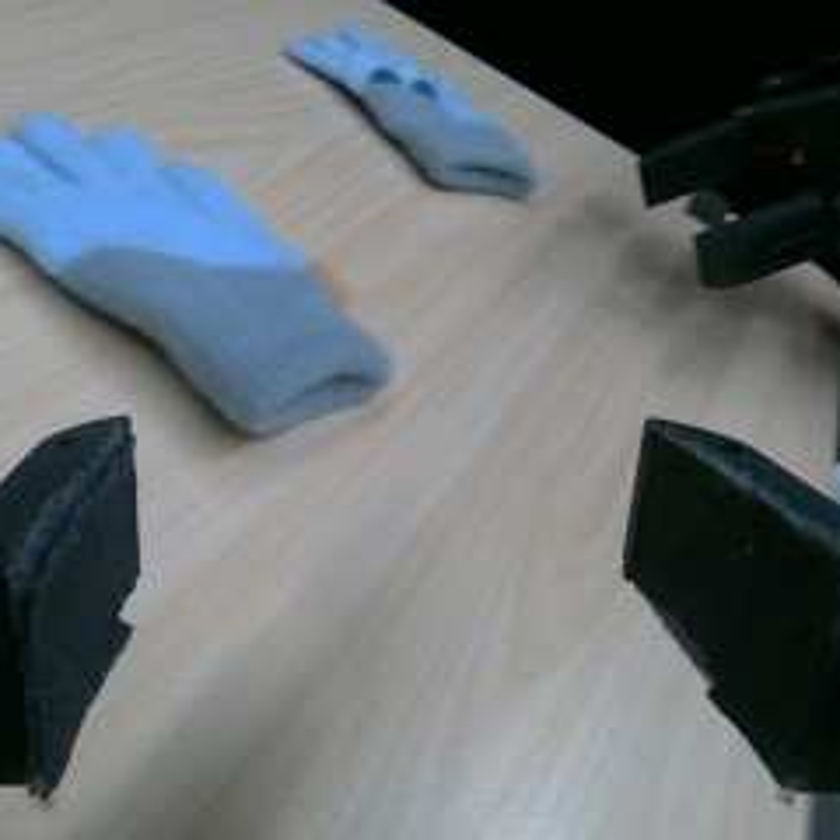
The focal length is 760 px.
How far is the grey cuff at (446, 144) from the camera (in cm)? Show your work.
Real size ≈ 7.5 cm
Edges: (373, 114), (535, 182)
Size in the image = √((535 - 373)² + (182 - 114)²) = 176 px
Depth = focal length × real size / size in the image = 760 × 7.5 / 176 = 32.4 cm
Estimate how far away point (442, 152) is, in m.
0.307
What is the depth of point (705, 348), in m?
0.295
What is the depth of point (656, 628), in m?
0.187
